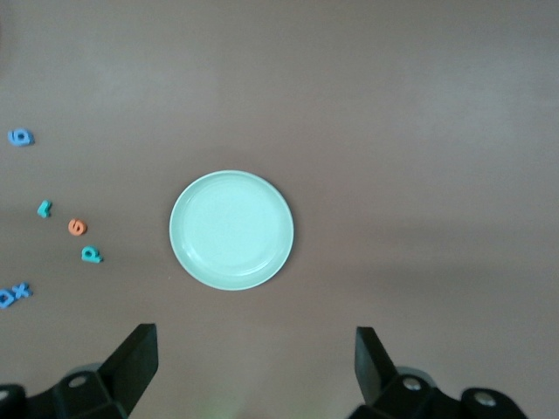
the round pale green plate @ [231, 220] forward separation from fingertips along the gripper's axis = 39.6 centimetres
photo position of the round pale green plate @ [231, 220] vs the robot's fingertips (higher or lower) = higher
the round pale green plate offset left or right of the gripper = left: 6.7 centimetres
